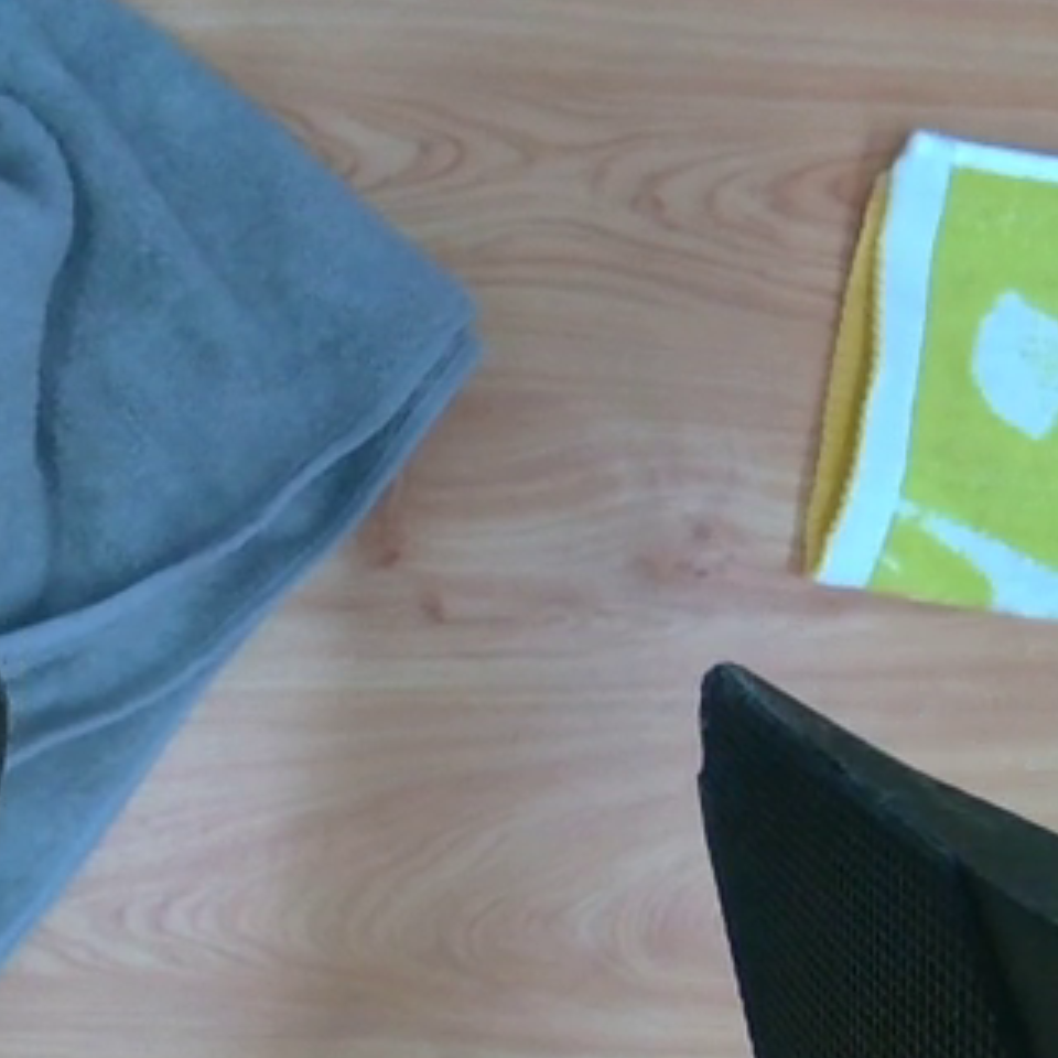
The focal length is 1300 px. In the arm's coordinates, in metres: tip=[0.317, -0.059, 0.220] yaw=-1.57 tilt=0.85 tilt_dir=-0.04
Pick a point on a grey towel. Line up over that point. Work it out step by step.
Grey towel: at (24, 365)
Where the gripper would land: (325, 578)
Gap right in the image ~ -0.068 m
Gap up in the image ~ 0.052 m
Image right, in the arm's axes = (cos(yaw), sin(yaw)) = (cos(-1.57), sin(-1.57)) = (0.001, -1.000)
Image up, in the arm's axes = (-sin(yaw), cos(yaw)) = (1.000, 0.001)
Move = gap right * image right + gap up * image up = -0.068 * (0.001, -1.000) + 0.052 * (1.000, 0.001) = (0.052, 0.068) m
New position = tip + move = (0.317, -0.059) + (0.052, 0.068) = (0.369, 0.009) m
Distance to move = sqrt(0.052**2 + 0.068**2) = 0.086 m
Lined up before the move (within 0.02 m)? 0.086 >= 0.02, so no
